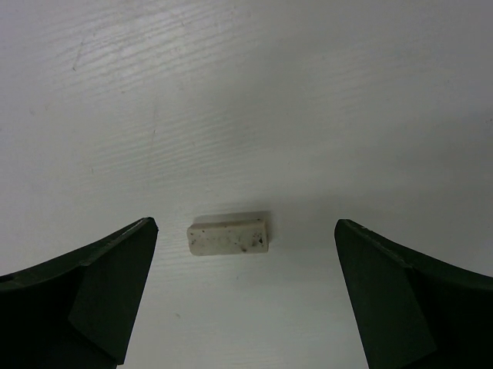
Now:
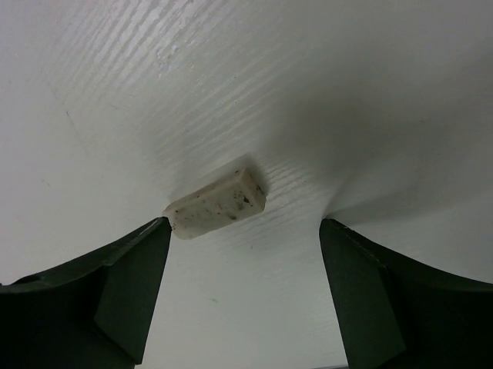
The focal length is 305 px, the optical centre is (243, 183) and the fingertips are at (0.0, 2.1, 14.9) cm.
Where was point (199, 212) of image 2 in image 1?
[220, 238]
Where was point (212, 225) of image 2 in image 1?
[224, 250]
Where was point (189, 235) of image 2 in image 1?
[200, 252]
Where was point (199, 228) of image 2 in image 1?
[213, 249]
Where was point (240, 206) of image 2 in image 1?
[254, 243]
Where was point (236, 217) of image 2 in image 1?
[246, 250]
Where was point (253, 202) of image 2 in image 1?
[264, 243]
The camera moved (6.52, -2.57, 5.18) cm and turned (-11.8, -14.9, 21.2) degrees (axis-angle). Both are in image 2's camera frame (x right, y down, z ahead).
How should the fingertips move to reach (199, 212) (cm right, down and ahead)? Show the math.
In image 1: (220, 238)
Lens distortion: small
With the camera's turn undone = (220, 238) rotated by (11.8, 14.9, -21.2) degrees = (308, 166)
Disparity in x = 308 - 199 = 109 px
Pixels from centre = 308 - 243 = 65 px
Depth = (focal length × move right - pixels from centre × move ahead) / disparity = (305 × 6.52 - 65 × 5.18) / 109 = (1988.6 - 336.7) / 109 = 1651.9 / 109 = 15.2 cm
Right of the camera = (x - centre x) × depth / focal length = (199 - 243) × 15.2 / 305 = -2.2 cm
Down from the camera = (y - centre y) × depth / focal length = (212 - 183) × 15.2 / 305 = 1.4 cm
Offset = (right, down, depth) - fingertips = (-2.2, 1.4, 15.2) - (0.0, 2.1, 14.9) = (-2.2, -0.7, 0.3) cm
Between the fingers? maybe
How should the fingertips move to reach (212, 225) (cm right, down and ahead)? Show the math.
In image 1: (224, 250)
Lens distortion: small
With the camera's turn undone = (224, 250) rotated by (11.8, 14.9, -21.2) degrees = (316, 176)
Disparity in x = 316 - 212 = 104 px
Pixels from centre = 316 - 243 = 73 px
Depth = (focal length × move right - pixels from centre × move ahead) / disparity = (305 × 6.52 - 73 × 5.18) / 104 = (1988.6 - 378.14) / 104 = 1610.46 / 104 = 15.5 cm
Right of the camera = (x - centre x) × depth / focal length = (212 - 243) × 15.5 / 305 = -1.6 cm
Down from the camera = (y - centre y) × depth / focal length = (225 - 183) × 15.5 / 305 = 2.1 cm
Offset = (right, down, depth) - fingertips = (-1.6, 2.1, 15.5) - (0.0, 2.1, 14.9) = (-1.6, 0.0, 0.6) cm
Between the fingers? yes
